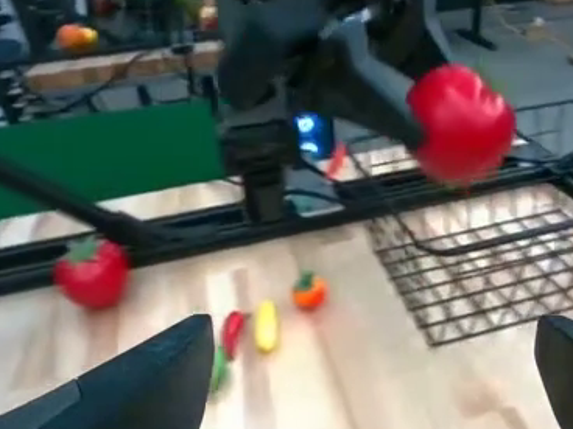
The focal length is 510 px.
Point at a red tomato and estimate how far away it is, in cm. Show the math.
Pixel: (91, 268)
Edge pixels: (57, 261), (125, 283)
Apparent size = √((125 − 57)² + (283 − 261)²) = 71 px
True size ≈ 6.6 cm
Distance from the camera = focal length × true size ÷ apparent size = 510 × 6.6 ÷ 71 = 47.4 cm
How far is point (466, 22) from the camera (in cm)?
461.7
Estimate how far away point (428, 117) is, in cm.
26.5
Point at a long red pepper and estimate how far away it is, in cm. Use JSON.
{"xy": [234, 324], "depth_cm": 46.6}
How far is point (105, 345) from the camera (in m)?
0.471
